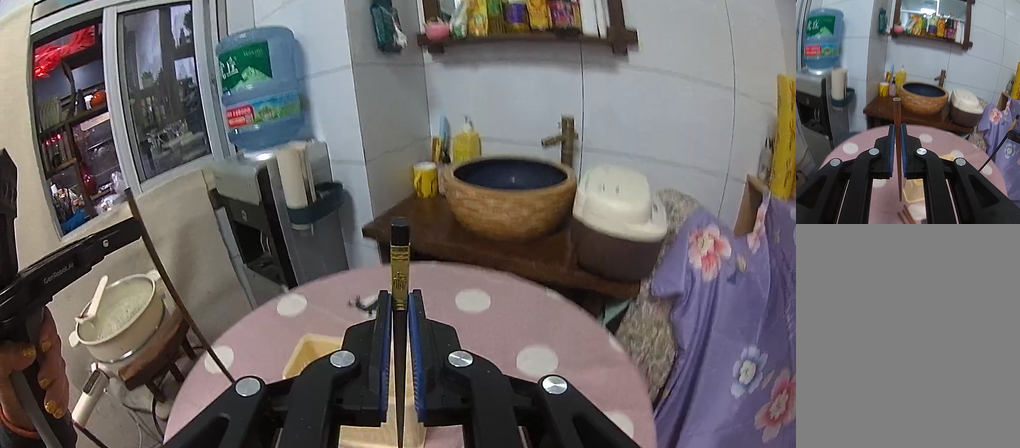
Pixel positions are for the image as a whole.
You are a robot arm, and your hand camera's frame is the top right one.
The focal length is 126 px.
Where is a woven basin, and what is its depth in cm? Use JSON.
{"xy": [924, 99], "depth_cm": 76.8}
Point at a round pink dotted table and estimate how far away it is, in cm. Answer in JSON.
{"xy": [860, 140], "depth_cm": 55.2}
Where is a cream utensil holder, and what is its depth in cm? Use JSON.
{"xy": [914, 193], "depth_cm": 26.2}
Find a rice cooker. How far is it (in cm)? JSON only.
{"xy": [965, 109], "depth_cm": 67.7}
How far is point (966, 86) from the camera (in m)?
1.092
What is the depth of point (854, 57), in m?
0.799
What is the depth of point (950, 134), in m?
0.663
